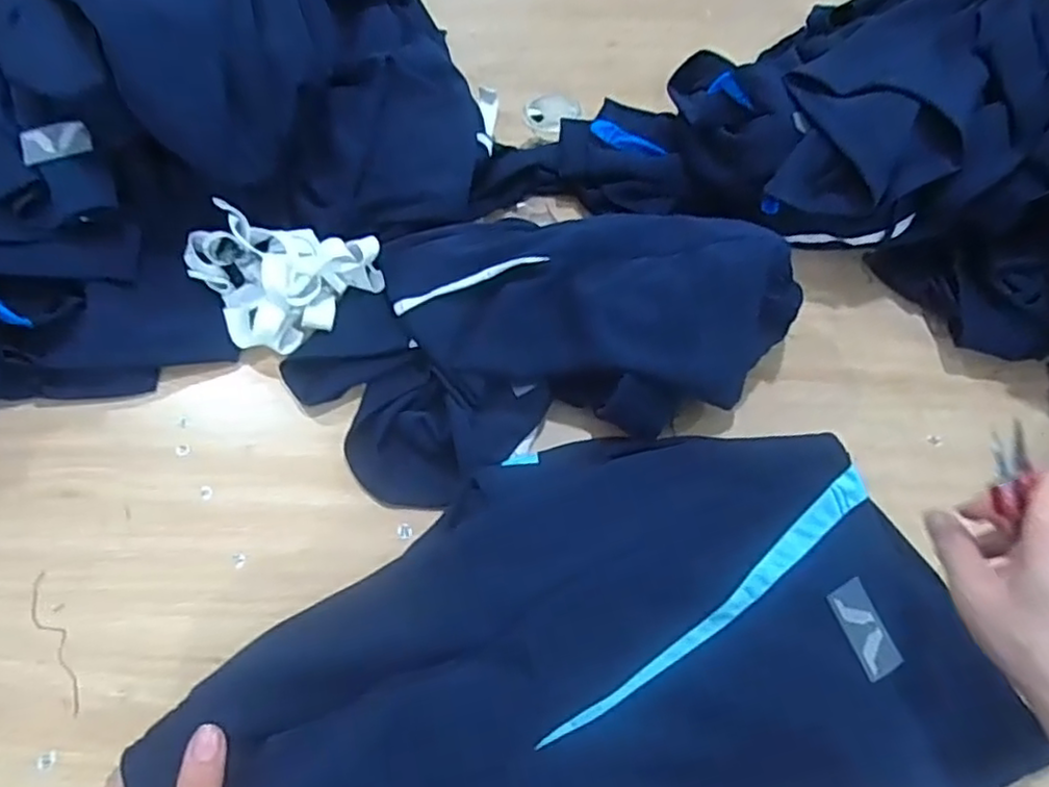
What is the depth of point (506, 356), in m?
0.491
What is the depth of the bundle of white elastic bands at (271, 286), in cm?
56.5
